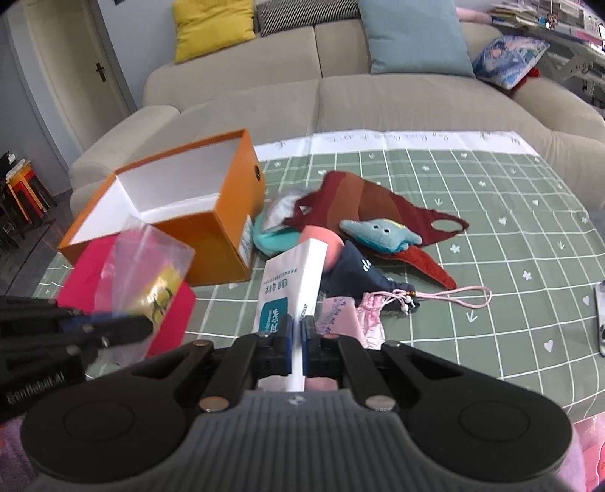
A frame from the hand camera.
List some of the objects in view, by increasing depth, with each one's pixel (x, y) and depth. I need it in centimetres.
1. pink drawstring pouch: [340, 316], 24.6 cm
2. blue plush toy: [382, 235], 28.6 cm
3. orange cardboard box: [207, 195], 49.2 cm
4. blue pillow: [412, 36], 77.7 cm
5. beige sofa: [302, 81], 97.7 cm

